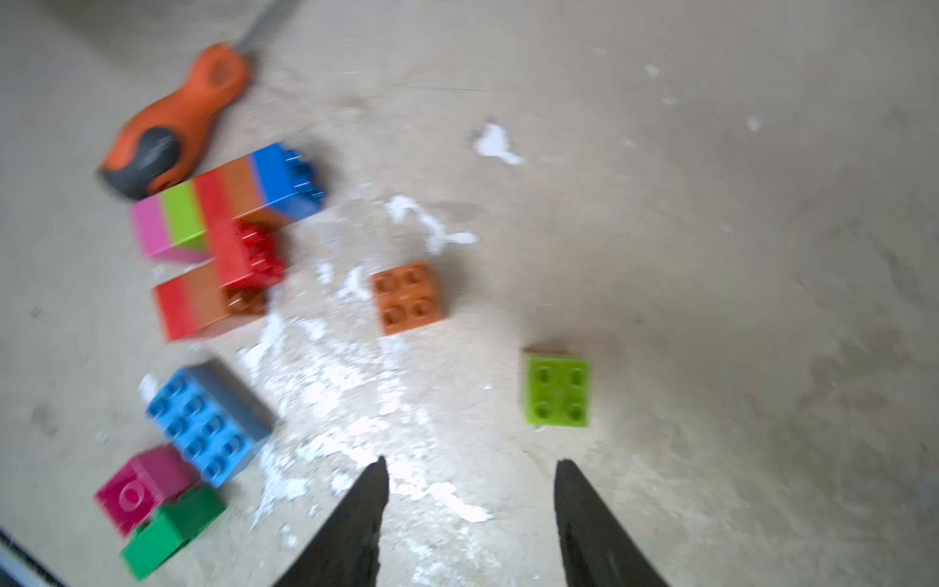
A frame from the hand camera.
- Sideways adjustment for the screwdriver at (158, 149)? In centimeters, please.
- About 18.7 cm left.
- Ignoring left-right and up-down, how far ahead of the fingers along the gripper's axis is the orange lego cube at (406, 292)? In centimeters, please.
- The orange lego cube at (406, 292) is 9.2 cm ahead.
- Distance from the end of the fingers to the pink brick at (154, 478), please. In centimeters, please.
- Something like 21.8 cm.
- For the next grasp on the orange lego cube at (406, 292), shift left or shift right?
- left
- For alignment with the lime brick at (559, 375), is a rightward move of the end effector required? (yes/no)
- Yes.
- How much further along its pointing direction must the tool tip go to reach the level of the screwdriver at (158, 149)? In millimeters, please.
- About 147 mm, forward only.
